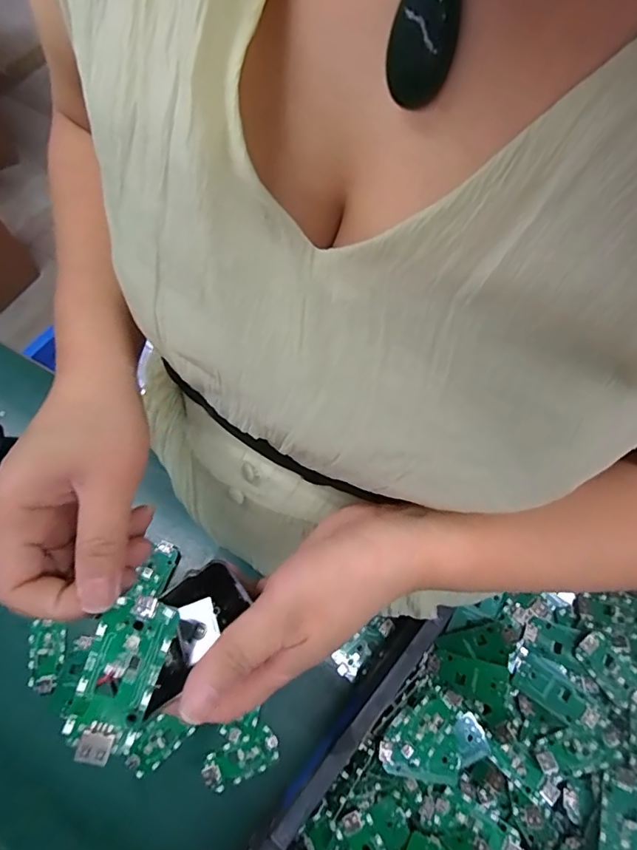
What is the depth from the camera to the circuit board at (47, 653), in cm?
44.4
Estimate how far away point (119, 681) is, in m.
0.205
